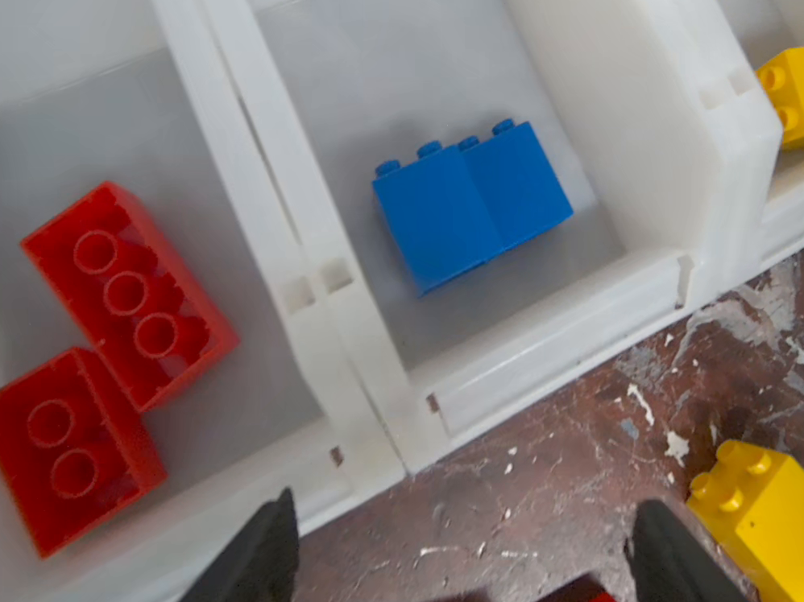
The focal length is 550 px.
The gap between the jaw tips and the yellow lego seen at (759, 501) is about 138 millimetres.
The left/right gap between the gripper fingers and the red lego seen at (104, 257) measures 116 millimetres to the left.
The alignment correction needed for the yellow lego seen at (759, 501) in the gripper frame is 100 millimetres to the right and 72 millimetres down.
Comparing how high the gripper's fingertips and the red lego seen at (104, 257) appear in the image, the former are lower.
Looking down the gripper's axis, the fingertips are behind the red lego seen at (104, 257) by 94 millimetres.
